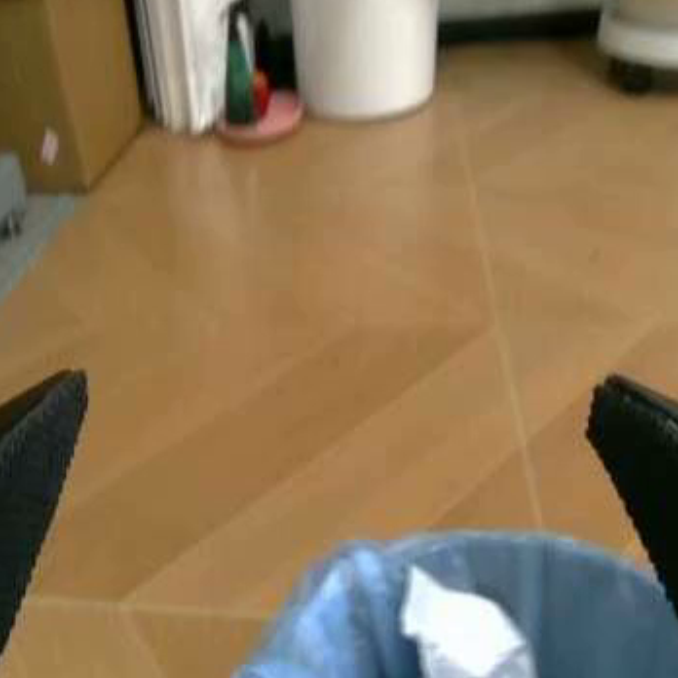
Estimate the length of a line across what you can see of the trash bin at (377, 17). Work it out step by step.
Real size ≈ 32.8 cm
Endpoints: (293, 17), (437, 17)
Size in the image = 437 - 293 = 144 px
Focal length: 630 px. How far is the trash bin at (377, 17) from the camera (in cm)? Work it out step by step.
Distance = focal length × real size / size in the image = 630 × 32.8 / 144 = 143.5 cm
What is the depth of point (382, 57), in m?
1.41
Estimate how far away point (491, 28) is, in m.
1.82
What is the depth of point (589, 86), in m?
1.49
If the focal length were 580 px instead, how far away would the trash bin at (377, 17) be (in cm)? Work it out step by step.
Distance = focal length × real size / size in the image = 580 × 32.8 / 144 = 132.1 cm
